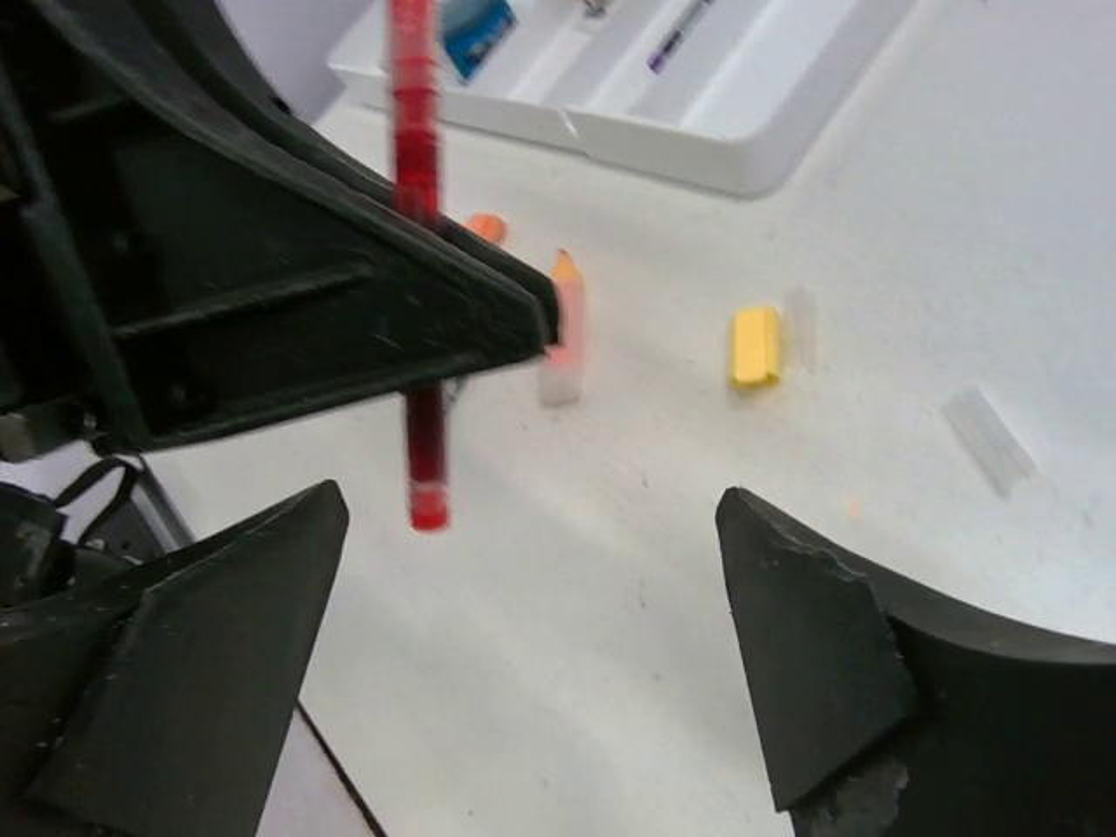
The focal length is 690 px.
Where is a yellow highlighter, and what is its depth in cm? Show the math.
Pixel: (757, 358)
Edges: (731, 347), (780, 347)
Size in the image = 780 - 731 = 49 px
True size ≈ 2.2 cm
Depth = focal length × true size / size in the image = 690 × 2.2 / 49 = 31.0 cm
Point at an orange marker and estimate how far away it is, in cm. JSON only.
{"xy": [564, 367], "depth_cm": 37.1}
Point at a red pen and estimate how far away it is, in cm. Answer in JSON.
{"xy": [415, 96], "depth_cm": 12.6}
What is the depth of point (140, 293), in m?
0.128
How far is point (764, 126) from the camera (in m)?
0.340
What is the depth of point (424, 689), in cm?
33.3
